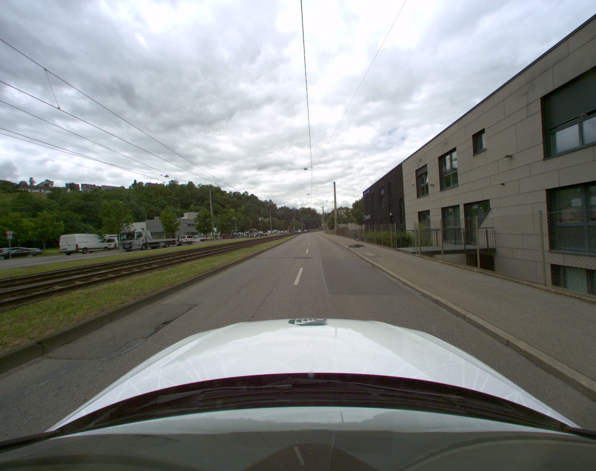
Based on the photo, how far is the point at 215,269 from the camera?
8.82 meters

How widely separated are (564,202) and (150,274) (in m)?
15.2

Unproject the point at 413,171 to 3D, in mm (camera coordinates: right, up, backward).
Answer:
(9839, 5335, -19769)

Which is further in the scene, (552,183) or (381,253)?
(381,253)

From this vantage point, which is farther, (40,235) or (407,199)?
(40,235)

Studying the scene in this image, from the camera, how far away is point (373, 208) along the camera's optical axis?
3406 cm

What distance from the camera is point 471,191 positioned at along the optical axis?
41.8 ft

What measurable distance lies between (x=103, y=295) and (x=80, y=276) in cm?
567

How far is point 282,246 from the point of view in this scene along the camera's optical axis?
2247cm

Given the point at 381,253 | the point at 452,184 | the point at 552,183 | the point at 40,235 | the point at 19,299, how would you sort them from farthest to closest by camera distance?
the point at 40,235, the point at 452,184, the point at 381,253, the point at 552,183, the point at 19,299

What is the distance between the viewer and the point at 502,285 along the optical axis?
17.4ft

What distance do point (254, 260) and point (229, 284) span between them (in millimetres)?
5584

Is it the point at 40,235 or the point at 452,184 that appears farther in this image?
the point at 40,235

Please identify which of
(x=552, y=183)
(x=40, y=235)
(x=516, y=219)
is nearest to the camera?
(x=552, y=183)

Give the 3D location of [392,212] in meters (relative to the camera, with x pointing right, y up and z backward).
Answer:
(10.42, 2.51, -25.86)

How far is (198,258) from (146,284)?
26.4 ft

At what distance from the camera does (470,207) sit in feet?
43.3

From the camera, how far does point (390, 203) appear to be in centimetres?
2661

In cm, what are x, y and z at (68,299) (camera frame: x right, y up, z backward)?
(-526, -145, -567)

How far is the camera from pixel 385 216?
28.5m

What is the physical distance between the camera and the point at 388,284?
6387mm

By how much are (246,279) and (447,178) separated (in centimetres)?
1530

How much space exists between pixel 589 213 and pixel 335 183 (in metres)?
49.6
